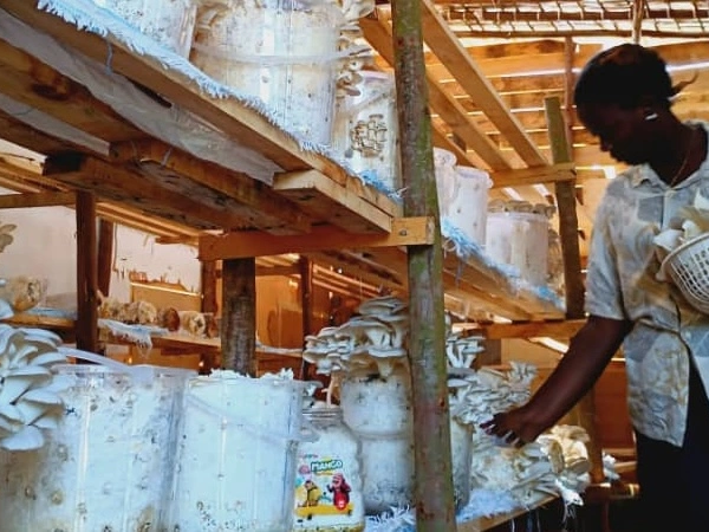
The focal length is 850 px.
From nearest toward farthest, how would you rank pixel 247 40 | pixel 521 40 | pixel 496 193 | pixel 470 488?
pixel 247 40, pixel 470 488, pixel 496 193, pixel 521 40

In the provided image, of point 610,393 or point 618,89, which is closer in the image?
point 618,89

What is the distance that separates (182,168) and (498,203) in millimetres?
1955

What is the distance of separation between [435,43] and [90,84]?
4.90 ft

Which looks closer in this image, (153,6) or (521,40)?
(153,6)

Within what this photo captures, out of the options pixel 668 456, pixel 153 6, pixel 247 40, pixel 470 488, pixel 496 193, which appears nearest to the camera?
pixel 153 6

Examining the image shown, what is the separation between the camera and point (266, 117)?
1156 millimetres

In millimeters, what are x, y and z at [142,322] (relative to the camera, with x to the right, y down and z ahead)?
(-891, 236, 3532)

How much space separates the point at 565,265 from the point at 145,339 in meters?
1.68

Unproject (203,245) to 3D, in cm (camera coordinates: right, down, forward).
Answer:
(-34, -5, 191)

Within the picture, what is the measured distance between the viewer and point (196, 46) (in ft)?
4.19

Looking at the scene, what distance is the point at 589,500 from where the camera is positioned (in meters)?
3.29

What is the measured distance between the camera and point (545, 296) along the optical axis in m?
2.99

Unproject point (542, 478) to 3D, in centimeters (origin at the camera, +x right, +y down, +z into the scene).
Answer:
(48, 54, 219)

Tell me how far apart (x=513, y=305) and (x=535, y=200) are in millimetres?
1877

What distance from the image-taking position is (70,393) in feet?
3.12

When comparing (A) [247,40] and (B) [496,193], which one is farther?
(B) [496,193]

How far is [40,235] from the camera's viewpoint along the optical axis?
4426mm

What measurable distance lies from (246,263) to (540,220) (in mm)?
1439

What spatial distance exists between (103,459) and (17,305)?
5.74 ft

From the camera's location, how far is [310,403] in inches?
72.4

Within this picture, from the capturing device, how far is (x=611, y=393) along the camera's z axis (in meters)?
6.33

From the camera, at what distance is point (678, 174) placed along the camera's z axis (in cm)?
155
